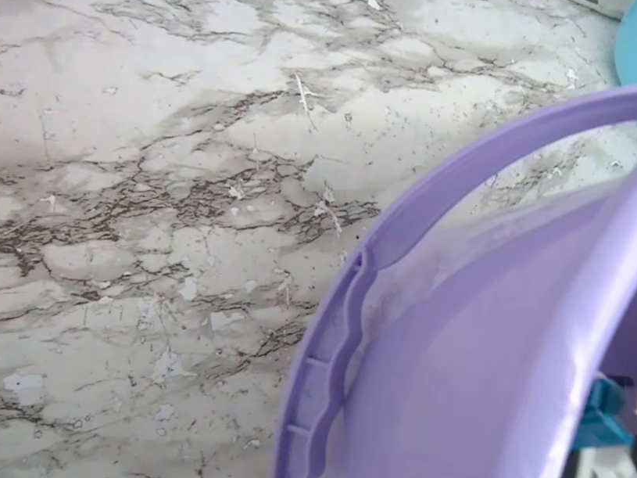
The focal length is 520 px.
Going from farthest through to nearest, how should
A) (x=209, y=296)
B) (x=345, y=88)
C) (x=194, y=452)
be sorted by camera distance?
(x=345, y=88), (x=209, y=296), (x=194, y=452)

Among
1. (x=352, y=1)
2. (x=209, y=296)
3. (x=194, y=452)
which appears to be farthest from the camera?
(x=352, y=1)

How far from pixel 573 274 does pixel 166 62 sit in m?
0.347

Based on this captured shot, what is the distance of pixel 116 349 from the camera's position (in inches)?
11.36

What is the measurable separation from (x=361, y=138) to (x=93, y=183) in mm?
156

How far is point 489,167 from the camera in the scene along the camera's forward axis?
150 mm

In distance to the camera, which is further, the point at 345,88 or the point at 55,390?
the point at 345,88

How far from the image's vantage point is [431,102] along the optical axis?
39.7 centimetres

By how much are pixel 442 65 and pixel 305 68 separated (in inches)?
4.21

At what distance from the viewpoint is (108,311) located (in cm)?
29.7

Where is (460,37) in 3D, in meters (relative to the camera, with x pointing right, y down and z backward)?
(0.119, -0.154, -0.437)

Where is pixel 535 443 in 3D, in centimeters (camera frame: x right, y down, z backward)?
(2.9, 2.6, -6.4)

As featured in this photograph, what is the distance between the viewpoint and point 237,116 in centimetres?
36.6

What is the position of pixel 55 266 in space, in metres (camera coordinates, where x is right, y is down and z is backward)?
(-0.124, 0.016, -0.306)

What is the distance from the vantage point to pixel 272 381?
28.7 centimetres

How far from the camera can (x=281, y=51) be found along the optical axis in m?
0.398

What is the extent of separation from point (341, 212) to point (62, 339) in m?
0.156

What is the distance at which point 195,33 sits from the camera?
394 mm

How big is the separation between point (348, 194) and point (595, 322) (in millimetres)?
284

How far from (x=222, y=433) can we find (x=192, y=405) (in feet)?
0.064

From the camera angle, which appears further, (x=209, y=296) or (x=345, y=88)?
(x=345, y=88)

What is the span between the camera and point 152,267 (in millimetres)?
311
